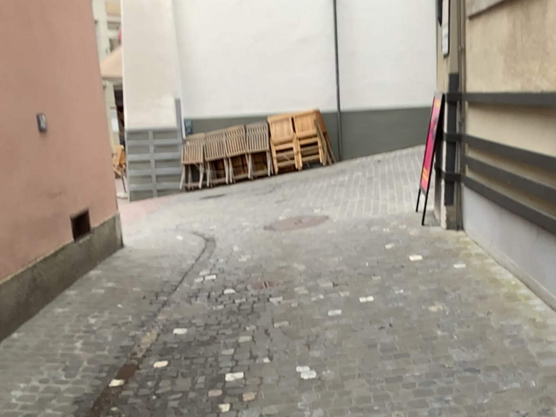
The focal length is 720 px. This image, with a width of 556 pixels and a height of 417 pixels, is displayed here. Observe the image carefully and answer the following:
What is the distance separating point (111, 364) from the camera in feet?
14.5

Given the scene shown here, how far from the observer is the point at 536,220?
4.44 metres

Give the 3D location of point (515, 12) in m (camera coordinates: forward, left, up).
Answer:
(4.78, -1.57, 1.30)

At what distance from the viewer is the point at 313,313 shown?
4.78m

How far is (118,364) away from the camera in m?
4.41

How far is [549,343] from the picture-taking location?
391cm

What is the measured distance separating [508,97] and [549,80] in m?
0.76

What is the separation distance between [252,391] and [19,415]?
1.21 meters

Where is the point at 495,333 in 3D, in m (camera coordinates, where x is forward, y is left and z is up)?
(4.17, -1.27, -0.73)

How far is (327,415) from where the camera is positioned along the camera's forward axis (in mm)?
3388

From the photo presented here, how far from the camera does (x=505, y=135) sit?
496cm

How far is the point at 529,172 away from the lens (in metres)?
4.49

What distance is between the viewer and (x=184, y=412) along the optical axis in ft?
11.9

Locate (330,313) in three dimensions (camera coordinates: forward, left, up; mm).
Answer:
(4744, -350, -690)
